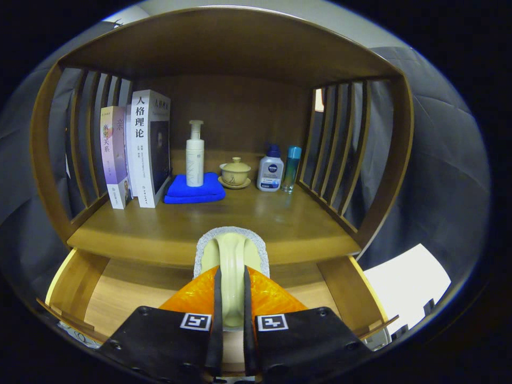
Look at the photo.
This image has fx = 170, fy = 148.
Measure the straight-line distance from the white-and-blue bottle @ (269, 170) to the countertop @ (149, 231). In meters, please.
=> 0.311 meters
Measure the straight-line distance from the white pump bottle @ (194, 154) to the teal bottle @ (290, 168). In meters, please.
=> 0.241 meters
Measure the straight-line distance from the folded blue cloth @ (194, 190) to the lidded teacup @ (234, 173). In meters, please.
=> 0.110 meters
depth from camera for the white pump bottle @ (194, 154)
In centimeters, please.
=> 37.3 centimeters
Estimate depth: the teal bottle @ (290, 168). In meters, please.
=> 0.431 meters
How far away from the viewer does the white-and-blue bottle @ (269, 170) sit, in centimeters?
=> 42.0 centimeters
